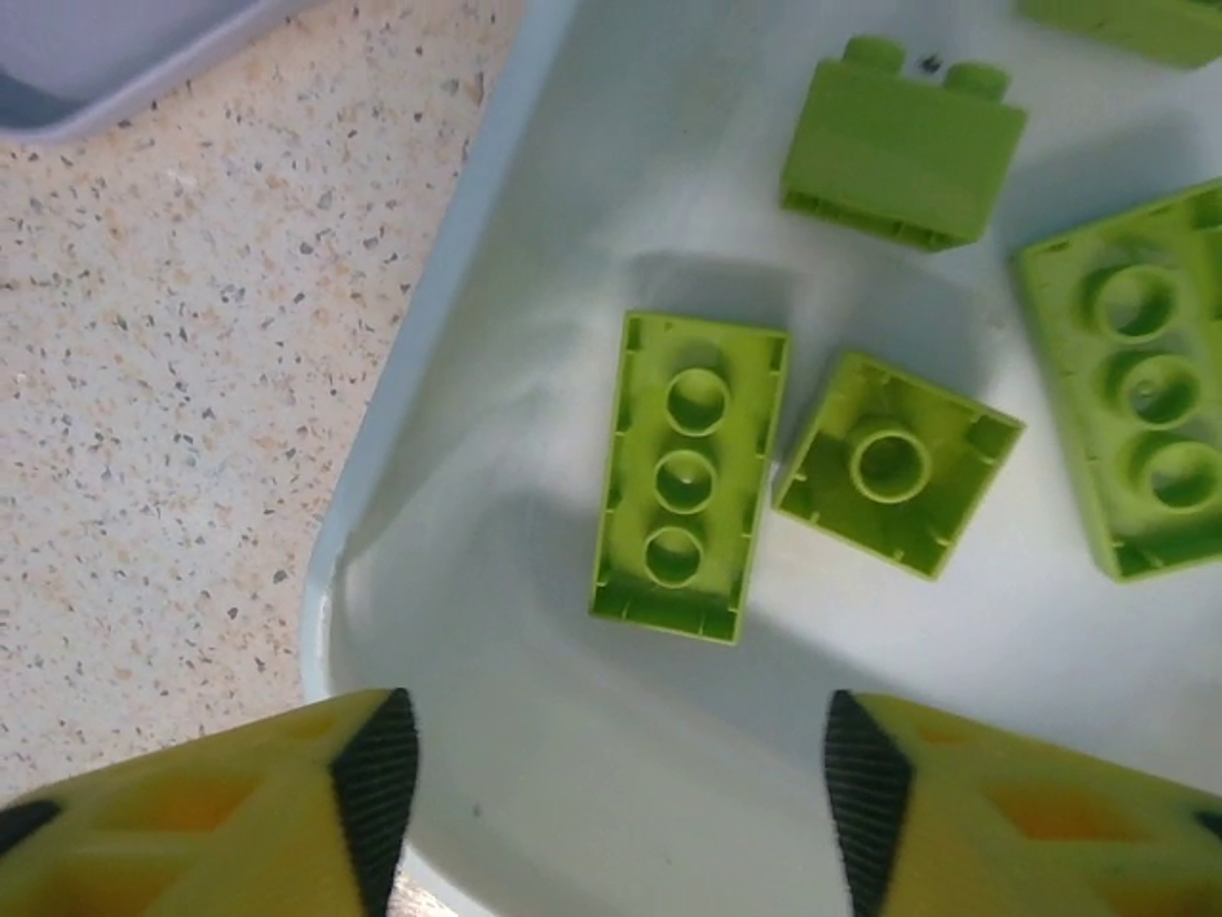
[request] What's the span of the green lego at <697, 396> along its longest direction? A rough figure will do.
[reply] 6 cm
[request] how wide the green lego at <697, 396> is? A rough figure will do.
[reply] 3 cm
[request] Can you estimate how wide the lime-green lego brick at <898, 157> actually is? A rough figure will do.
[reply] 3 cm
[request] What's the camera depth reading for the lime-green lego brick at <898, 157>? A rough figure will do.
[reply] 11 cm
